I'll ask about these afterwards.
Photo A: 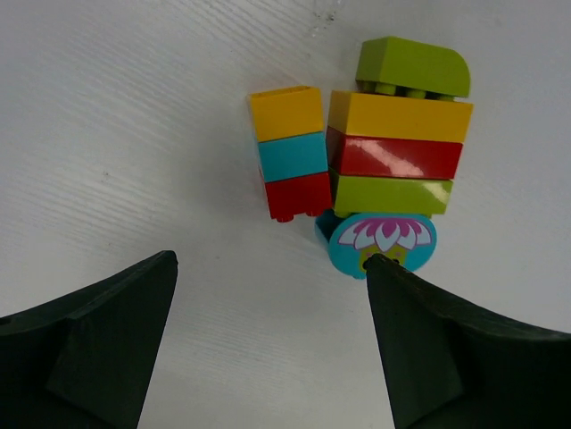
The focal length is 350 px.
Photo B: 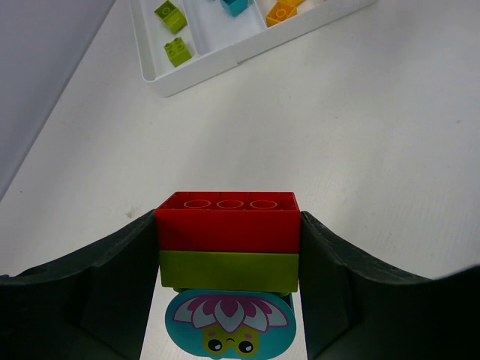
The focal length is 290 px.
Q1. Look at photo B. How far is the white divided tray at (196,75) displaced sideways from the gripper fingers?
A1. left: 2.2 inches

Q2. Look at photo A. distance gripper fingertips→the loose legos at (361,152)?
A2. approximately 2.7 inches

